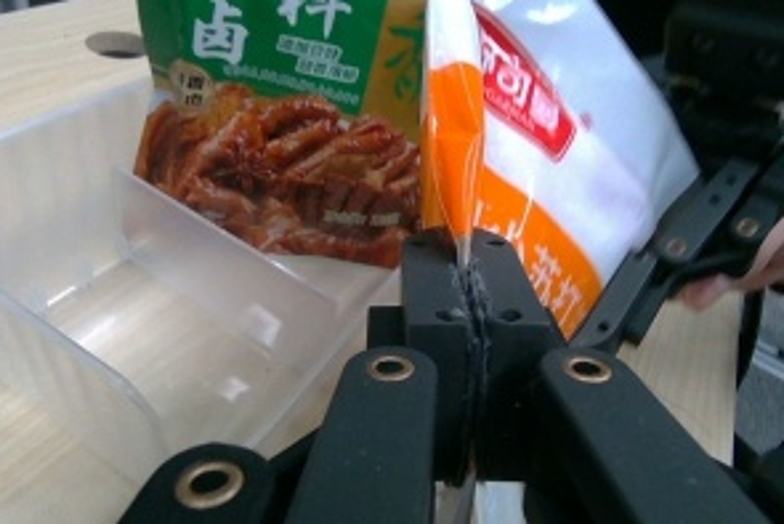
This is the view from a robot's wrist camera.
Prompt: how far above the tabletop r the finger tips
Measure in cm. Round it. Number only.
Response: 16

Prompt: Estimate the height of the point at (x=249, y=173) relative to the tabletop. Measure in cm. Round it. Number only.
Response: 6

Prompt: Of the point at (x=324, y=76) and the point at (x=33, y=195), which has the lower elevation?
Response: point at (x=33, y=195)

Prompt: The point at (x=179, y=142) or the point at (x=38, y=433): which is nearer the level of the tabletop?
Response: point at (x=38, y=433)

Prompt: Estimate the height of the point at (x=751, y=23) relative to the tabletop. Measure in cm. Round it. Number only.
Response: 20

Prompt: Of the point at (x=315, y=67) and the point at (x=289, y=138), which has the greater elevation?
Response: point at (x=315, y=67)

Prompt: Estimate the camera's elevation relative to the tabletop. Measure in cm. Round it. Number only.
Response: 24

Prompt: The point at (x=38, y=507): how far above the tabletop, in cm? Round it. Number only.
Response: 0

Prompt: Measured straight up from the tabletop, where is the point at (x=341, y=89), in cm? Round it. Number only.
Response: 12

